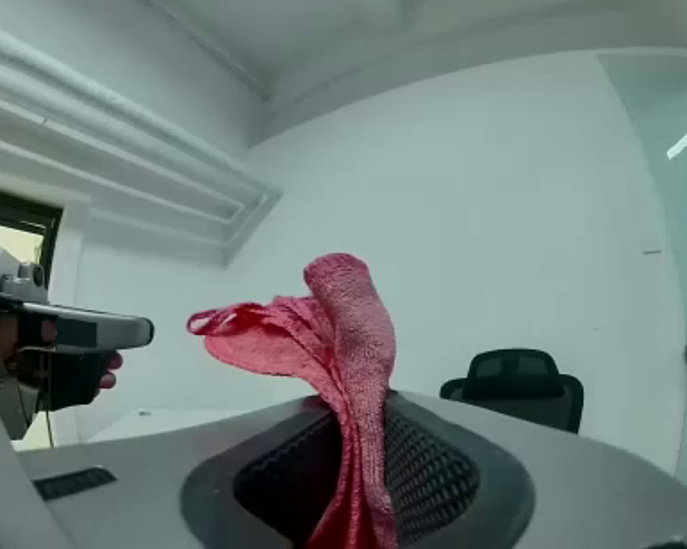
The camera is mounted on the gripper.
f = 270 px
Query: How much farther from the viewer is pixel (247, 57) than the red cloth at pixel (339, 341)? Give it in millimetres.
Result: 1769
Query: From the camera, how far is pixel (229, 243)? Give it in millimetres.
Result: 1853
Query: Would you say pixel (204, 232) is behind pixel (561, 191), depth-wise, from the camera's view? Yes or no?
Result: Yes
Query: Compute the depth of pixel (532, 268) in camera coordinates. Give it in millimetres.
Result: 934
